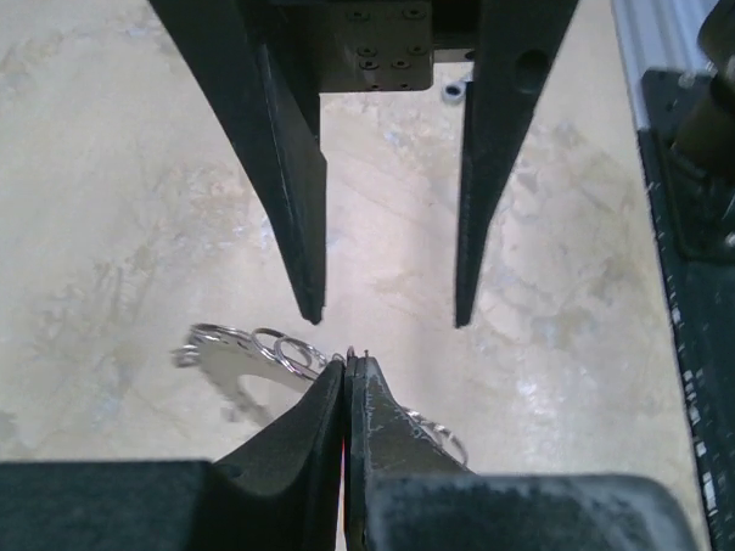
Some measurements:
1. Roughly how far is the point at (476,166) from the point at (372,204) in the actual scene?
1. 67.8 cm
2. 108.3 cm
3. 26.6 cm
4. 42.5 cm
3
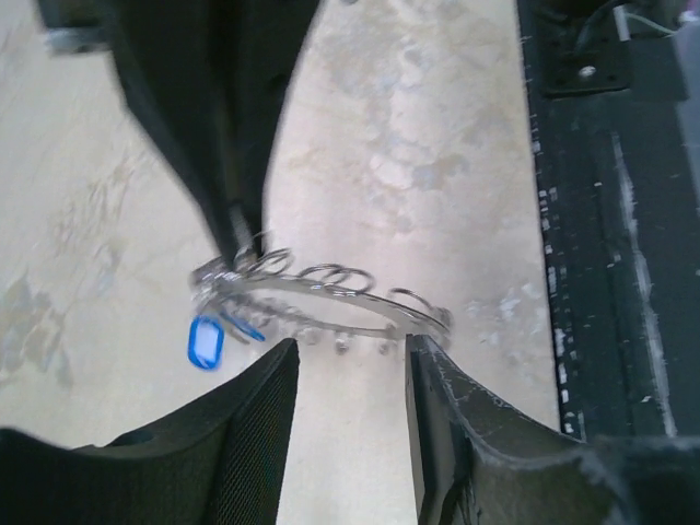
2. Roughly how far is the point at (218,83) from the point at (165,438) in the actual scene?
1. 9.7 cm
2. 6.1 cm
1
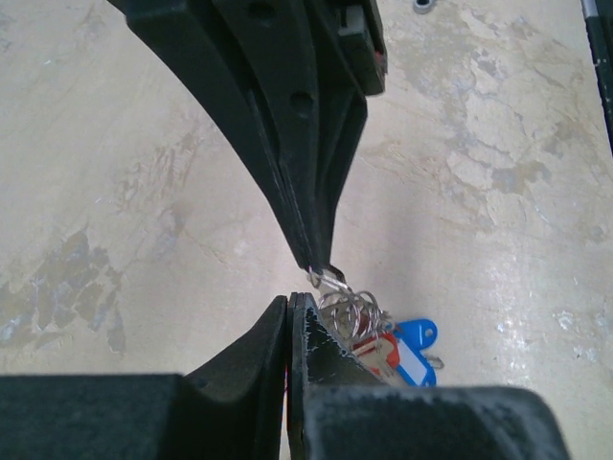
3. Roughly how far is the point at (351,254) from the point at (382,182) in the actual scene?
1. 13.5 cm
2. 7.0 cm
2
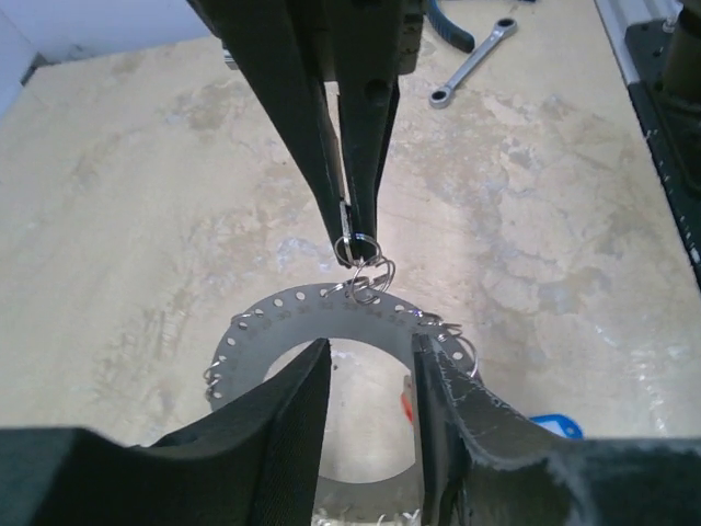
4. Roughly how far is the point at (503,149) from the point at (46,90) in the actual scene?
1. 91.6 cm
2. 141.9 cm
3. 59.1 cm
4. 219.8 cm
3
